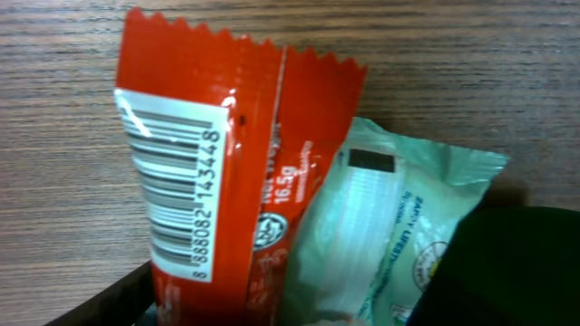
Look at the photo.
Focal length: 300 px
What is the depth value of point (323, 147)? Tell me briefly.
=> I'd estimate 54 millimeters.
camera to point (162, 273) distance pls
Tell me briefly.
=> I'd estimate 59 millimeters.
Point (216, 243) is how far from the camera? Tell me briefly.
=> Estimated at 56 millimeters.
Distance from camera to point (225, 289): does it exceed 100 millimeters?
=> No
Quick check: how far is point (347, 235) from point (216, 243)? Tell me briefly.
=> It comes to 29 millimeters.
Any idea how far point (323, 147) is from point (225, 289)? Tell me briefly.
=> Estimated: 35 millimeters.
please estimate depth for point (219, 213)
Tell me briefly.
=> The camera is 53 millimeters from point (219, 213).
